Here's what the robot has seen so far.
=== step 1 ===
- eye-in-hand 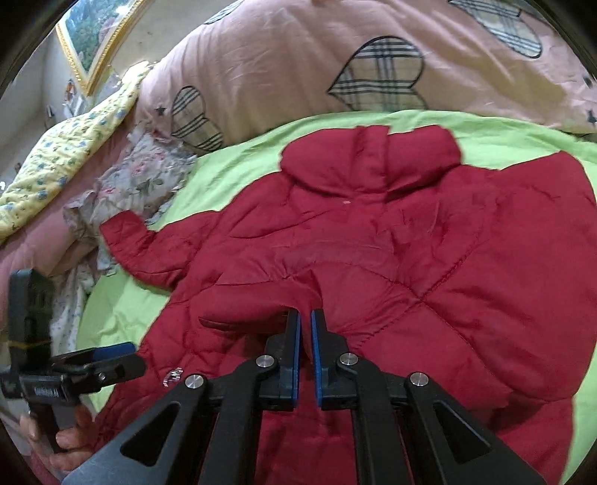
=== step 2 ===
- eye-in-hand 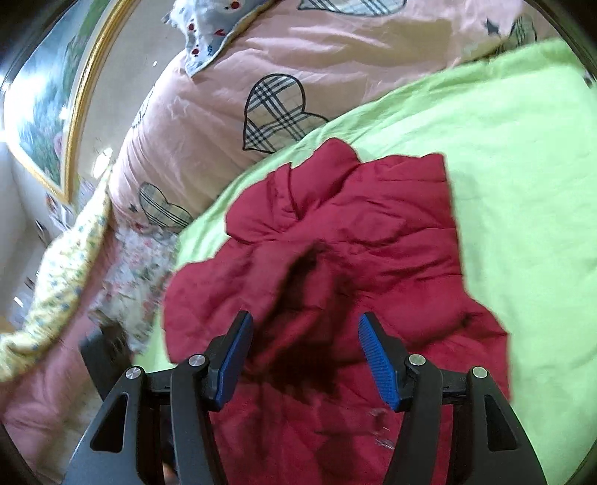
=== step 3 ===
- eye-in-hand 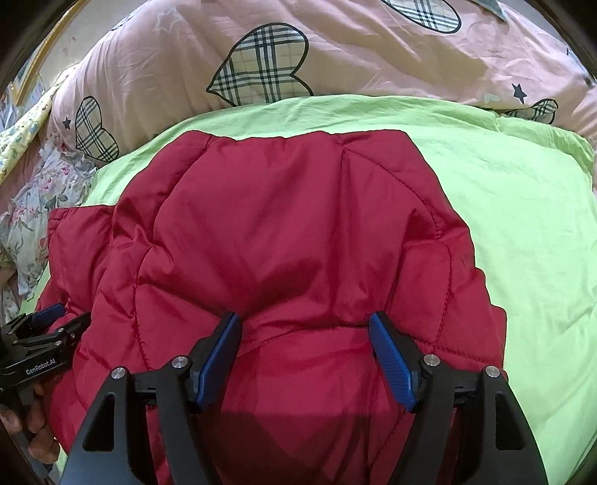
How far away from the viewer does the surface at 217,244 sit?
0.118 meters

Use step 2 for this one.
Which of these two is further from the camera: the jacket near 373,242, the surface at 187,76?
The surface at 187,76

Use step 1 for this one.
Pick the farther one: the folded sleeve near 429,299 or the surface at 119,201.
The surface at 119,201

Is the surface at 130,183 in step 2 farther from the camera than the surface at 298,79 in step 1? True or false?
True

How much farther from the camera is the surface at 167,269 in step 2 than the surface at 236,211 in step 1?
0.346 meters

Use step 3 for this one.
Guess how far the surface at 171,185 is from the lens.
0.138 meters

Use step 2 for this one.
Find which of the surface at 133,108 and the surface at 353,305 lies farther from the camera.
The surface at 133,108

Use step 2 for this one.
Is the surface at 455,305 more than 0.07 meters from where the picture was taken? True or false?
True

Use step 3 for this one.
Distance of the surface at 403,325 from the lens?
0.105 meters

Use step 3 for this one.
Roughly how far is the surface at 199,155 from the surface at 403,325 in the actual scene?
0.169 meters

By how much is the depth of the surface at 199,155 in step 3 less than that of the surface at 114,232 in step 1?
0.273 meters

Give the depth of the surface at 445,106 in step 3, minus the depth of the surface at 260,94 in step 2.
-0.076 meters

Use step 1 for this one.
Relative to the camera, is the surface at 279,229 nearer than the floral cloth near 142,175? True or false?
True

